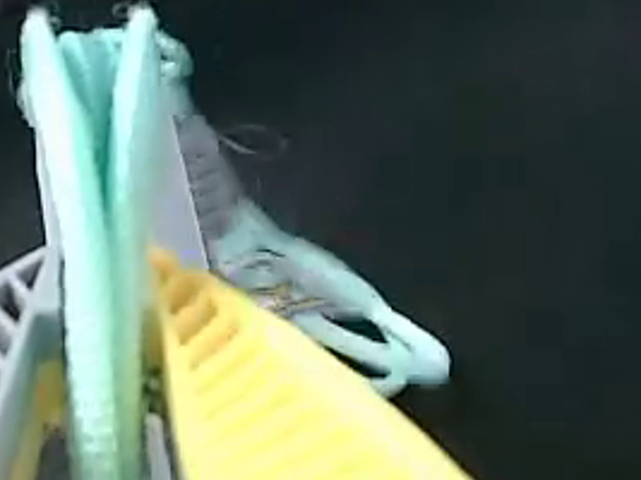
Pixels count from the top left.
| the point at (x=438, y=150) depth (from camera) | 0.346 m |
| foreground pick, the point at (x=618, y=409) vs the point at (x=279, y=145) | the point at (x=618, y=409) |
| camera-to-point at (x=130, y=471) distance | 0.118 m |
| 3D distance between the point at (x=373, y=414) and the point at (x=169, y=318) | 0.028 m |
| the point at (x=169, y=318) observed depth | 0.121 m |
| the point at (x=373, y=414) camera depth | 0.105 m |
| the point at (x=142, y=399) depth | 0.120 m |
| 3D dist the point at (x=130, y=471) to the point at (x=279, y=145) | 0.244 m |
